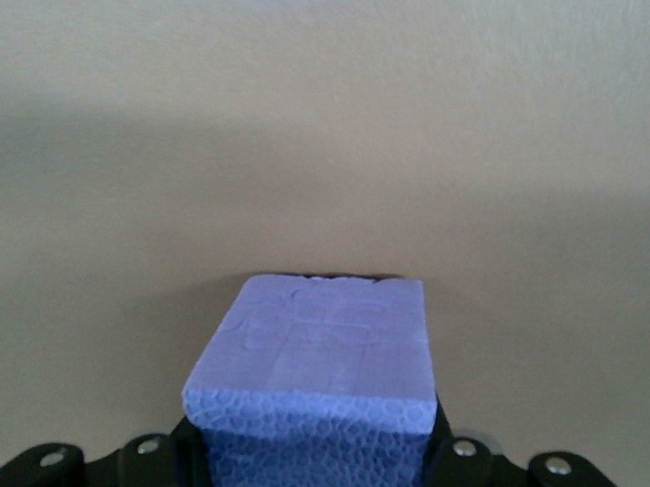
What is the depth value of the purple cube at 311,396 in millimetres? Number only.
119
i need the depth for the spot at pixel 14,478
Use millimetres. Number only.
106
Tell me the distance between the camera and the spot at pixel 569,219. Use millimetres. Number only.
162
